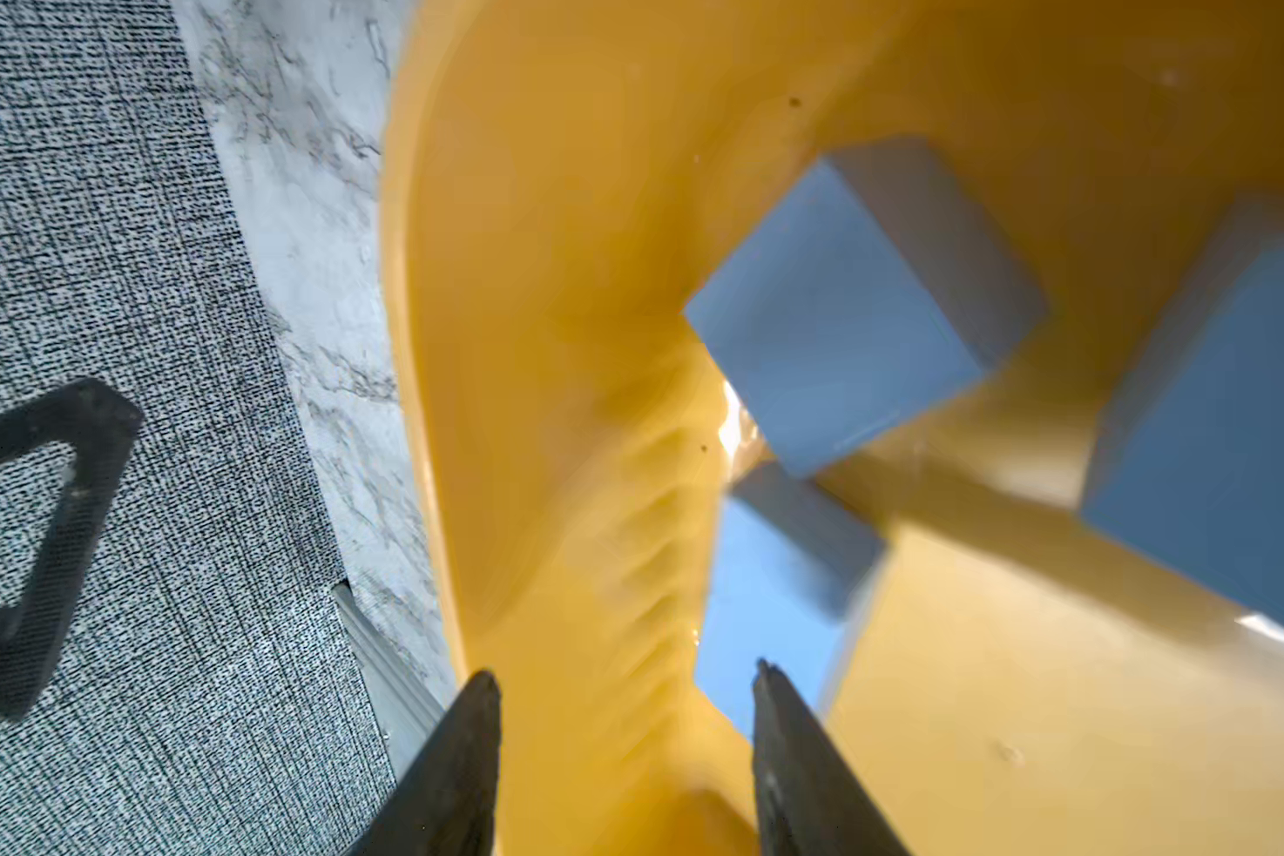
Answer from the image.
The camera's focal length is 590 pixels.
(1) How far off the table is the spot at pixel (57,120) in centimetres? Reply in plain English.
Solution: It's 5.7 cm up.
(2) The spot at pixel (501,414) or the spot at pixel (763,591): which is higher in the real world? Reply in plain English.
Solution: The spot at pixel (501,414) is higher.
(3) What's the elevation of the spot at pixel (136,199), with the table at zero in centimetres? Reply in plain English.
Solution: Its height is 3.4 cm.
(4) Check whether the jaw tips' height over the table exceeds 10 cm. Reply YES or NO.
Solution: NO
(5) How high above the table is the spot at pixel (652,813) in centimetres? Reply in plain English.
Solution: Its height is 2.1 cm.
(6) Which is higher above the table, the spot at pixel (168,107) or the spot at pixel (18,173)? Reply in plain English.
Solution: The spot at pixel (18,173) is higher.
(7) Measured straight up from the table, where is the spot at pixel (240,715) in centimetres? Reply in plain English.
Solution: Its height is 8.9 cm.
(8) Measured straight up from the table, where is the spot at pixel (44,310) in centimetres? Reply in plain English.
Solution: It's 9.6 cm up.
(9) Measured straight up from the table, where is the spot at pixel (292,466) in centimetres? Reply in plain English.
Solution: Its height is 0.0 cm.
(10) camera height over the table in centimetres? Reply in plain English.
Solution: The camera is at 10.3 cm.
